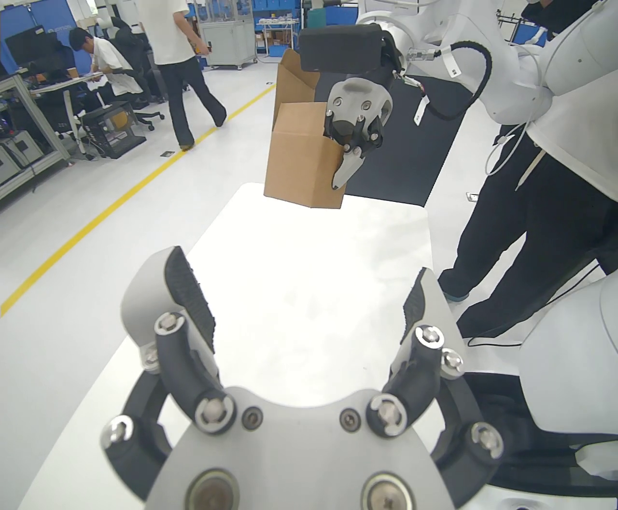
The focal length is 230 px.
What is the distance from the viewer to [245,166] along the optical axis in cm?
219.4

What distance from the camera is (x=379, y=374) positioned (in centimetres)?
39.1

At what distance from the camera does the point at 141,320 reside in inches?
3.22

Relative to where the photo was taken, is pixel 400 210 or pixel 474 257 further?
pixel 474 257

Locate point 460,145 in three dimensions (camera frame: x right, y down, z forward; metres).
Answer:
(1.736, -1.232, 2.421)

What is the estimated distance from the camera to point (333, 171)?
0.946 feet

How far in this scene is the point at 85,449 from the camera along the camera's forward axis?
328mm

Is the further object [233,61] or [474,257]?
[233,61]

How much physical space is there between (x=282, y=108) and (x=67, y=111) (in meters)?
3.19

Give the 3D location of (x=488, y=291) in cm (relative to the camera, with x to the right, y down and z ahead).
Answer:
(104.9, 18.8, 124.9)

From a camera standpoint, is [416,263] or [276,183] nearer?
[276,183]

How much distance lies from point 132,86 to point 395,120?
3152mm

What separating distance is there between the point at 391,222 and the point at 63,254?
207.7cm

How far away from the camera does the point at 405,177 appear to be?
1.18 m

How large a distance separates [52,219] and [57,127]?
4.183ft

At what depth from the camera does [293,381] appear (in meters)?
0.39

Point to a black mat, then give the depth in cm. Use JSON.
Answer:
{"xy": [416, 155], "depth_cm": 108.5}

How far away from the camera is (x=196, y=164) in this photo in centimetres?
224.0
